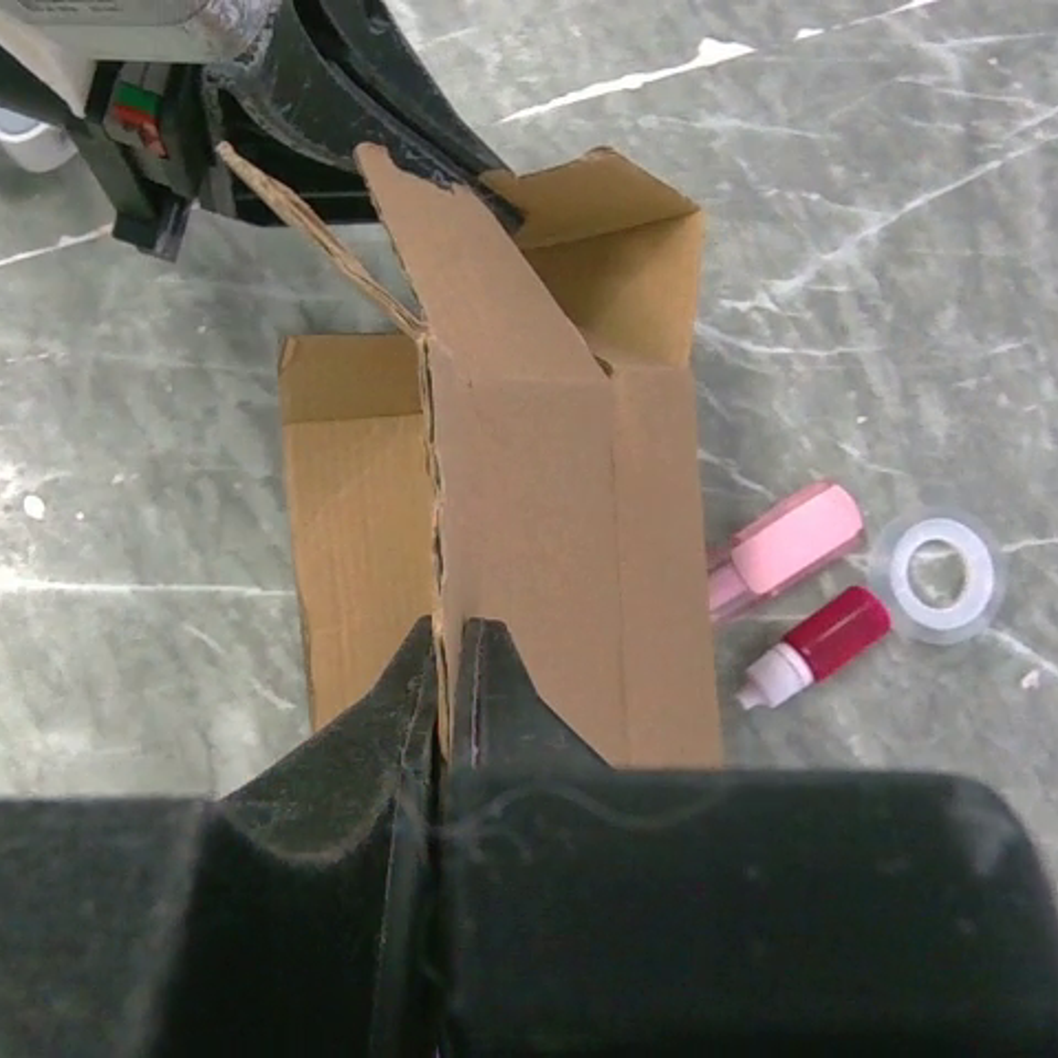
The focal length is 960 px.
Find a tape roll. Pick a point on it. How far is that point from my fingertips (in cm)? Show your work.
Where the fingertips would meet: pixel (464, 645), depth ≈ 14.9 cm
Tape roll: pixel (942, 627), depth ≈ 34.4 cm
Ahead = object depth − fingertip depth = 34.4 − 14.9 = 19.5 cm
Right of the fingertips ≈ 16.4 cm
Down from the fingertips ≈ 1.8 cm
Straight-line distance = √(ahead² + right² + down²) = √(19.5² + 16.4² + 1.8²) = 25.5 cm
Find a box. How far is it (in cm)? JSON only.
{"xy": [488, 428], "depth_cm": 15.4}
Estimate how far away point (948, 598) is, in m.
0.35
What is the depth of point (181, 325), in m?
0.33
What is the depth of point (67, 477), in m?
0.32
